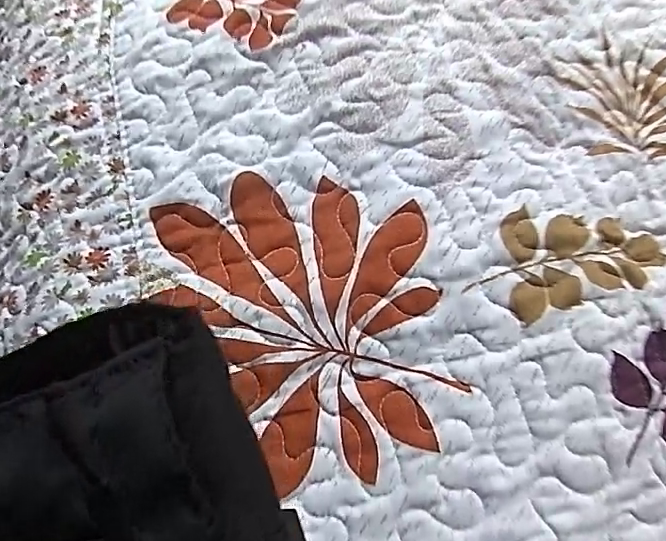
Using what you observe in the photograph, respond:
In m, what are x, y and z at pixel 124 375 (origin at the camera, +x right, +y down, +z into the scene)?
(-0.040, 0.020, 0.112)

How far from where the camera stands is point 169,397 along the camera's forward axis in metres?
0.109

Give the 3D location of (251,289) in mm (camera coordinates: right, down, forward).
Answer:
(-41, 9, 306)

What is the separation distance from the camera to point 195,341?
116mm

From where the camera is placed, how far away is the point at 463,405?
0.282 metres

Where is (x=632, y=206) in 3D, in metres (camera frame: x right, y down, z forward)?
(0.165, -0.040, 0.306)

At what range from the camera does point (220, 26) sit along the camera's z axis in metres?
0.350

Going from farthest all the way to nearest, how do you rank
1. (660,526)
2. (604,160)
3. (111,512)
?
(604,160) > (660,526) > (111,512)

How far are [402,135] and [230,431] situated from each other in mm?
240

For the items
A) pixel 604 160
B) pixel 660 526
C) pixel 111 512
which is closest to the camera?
pixel 111 512

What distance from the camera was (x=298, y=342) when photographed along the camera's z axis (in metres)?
0.296

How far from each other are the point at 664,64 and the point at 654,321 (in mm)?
162

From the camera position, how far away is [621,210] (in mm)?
306

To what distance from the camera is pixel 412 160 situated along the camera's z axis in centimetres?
31.7

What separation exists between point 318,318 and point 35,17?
0.309m

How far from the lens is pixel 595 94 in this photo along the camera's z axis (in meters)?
0.322

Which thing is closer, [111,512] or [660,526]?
[111,512]

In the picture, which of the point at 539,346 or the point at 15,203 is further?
the point at 15,203

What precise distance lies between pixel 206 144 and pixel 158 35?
8.8 centimetres

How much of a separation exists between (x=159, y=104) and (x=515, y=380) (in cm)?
24.6

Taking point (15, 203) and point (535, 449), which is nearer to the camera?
point (535, 449)

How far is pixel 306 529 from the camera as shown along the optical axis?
0.269 metres

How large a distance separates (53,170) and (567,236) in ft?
0.962
